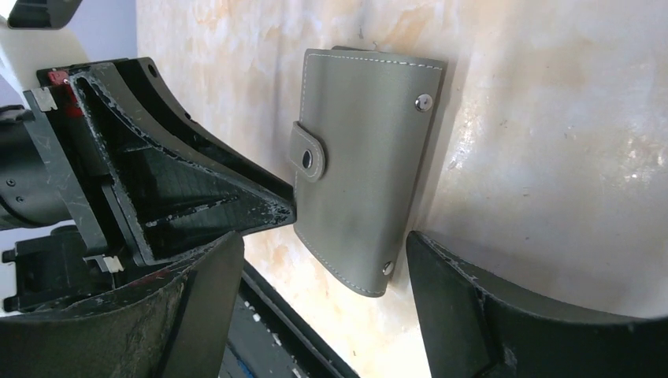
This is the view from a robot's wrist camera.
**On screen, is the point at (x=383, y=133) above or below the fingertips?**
above

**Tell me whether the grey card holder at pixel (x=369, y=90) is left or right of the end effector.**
right

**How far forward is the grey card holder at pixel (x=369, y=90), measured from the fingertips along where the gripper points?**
3.8 centimeters

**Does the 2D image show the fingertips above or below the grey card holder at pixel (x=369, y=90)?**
below

